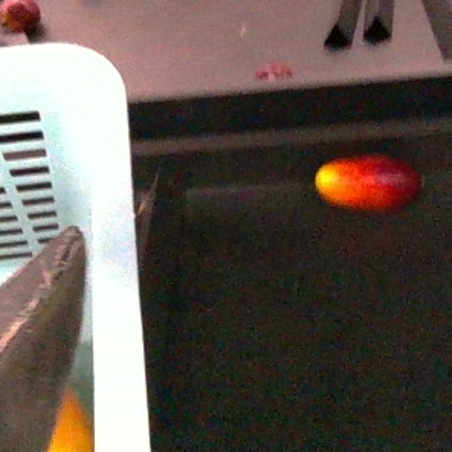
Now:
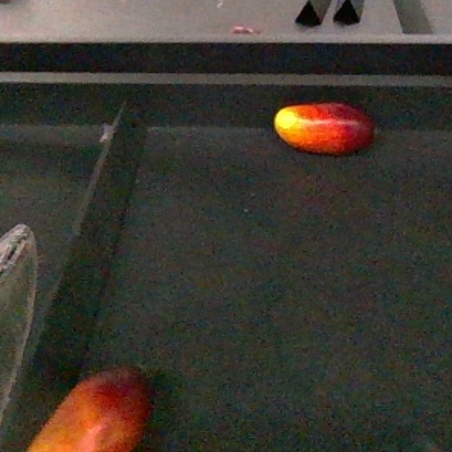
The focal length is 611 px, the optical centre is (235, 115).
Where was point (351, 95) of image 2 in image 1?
[393, 141]
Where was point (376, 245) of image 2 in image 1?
[435, 321]
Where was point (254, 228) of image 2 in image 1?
[305, 308]
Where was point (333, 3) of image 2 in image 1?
[361, 19]
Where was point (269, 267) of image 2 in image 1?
[326, 357]
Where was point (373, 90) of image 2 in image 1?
[416, 138]
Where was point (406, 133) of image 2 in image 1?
out of view
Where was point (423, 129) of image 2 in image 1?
out of view
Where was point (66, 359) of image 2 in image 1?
out of view
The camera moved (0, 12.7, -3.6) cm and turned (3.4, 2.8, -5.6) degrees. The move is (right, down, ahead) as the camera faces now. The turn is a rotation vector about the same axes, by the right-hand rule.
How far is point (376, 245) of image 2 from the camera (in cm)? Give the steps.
Match in image 1: (435, 321)
Lens distortion: small
Corrected for the turn = (435, 321) rotated by (-3.4, -2.8, 5.6) degrees = (384, 376)
Parallax in y = 376 - 245 = 131 px
Pixels from centre = 376 - 115 = 261 px
Depth = (focal length * move down - pixels from centre * move ahead) / parallax = (611 * 12.7 - 261 * (-3.6)) / 131 = (7759.7 - (-939.6)) / 131 = 8699.3 / 131 = 66.4 cm
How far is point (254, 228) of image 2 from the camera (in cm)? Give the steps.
Match in image 1: (305, 308)
Lens distortion: small
Corrected for the turn = (305, 308) rotated by (-3.4, -2.8, 5.6) degrees = (255, 352)
Parallax in y = 352 - 228 = 124 px
Pixels from centre = 352 - 115 = 237 px
Depth = (focal length * move down - pixels from centre * move ahead) / parallax = (611 * 12.7 - 237 * (-3.6)) / 124 = (7759.7 - (-853.2)) / 124 = 8612.9 / 124 = 69.5 cm
